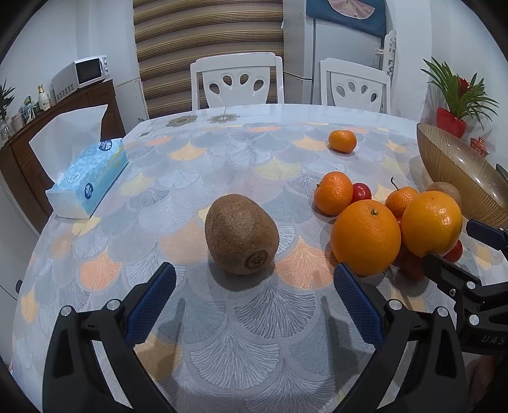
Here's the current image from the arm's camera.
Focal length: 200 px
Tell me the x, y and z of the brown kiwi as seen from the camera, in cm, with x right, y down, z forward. [-0.7, 1.5, 11.5]
